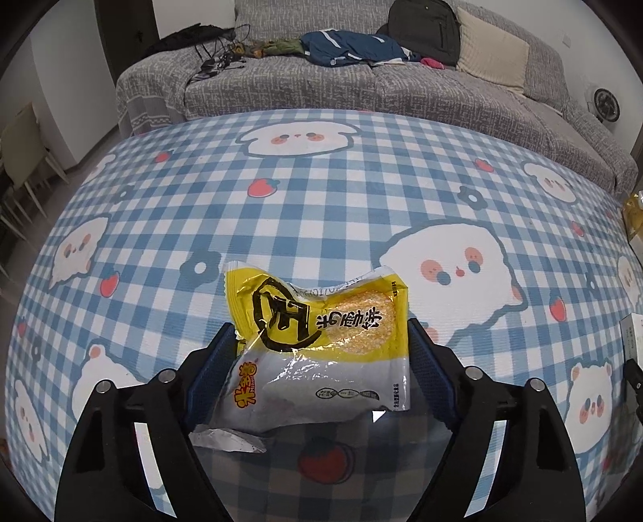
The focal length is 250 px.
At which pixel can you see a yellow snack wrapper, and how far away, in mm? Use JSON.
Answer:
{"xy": [318, 345], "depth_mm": 100}

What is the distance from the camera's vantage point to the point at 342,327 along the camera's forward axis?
106 millimetres

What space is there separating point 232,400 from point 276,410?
19 millimetres

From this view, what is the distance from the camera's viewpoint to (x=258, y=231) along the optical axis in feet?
0.523

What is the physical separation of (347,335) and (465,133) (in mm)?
300

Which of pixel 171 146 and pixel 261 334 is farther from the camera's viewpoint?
pixel 171 146

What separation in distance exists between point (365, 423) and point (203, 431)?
0.074 m

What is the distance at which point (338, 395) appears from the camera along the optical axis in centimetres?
9.1

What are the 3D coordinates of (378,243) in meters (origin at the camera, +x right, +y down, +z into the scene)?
(0.037, -0.013, 0.152)

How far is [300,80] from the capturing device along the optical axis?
55.3cm

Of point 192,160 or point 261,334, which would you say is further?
point 192,160

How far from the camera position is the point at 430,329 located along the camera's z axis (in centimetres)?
12.1

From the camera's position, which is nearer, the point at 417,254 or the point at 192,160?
the point at 417,254

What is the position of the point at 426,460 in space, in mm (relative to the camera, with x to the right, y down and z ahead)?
(53, 97, 84)

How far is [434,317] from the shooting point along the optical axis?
0.125 metres

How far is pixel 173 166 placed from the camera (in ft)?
0.702

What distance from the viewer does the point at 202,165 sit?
8.21 inches

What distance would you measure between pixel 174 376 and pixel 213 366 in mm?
17
